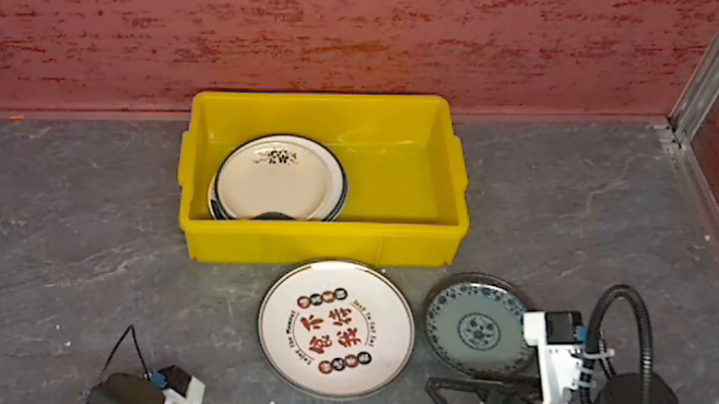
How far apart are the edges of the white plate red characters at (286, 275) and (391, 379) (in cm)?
19.0
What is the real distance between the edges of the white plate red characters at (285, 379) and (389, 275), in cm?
19.5
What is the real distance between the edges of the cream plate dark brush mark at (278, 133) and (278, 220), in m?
0.135
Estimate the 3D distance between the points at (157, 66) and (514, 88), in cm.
55.6
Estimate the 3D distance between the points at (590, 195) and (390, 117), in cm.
31.5
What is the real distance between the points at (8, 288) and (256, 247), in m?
0.331
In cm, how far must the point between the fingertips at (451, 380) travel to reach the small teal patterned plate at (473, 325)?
21.6
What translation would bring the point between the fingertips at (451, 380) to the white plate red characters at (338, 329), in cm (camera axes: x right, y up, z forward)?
-10.0, 1.9, 19.6
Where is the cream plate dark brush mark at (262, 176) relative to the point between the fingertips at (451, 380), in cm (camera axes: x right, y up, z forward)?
-19.8, 21.5, 30.3
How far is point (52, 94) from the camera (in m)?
1.249
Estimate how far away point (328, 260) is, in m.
1.053
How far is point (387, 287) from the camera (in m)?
1.028
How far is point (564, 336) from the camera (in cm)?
73.0
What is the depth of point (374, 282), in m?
1.031
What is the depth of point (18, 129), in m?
1.233
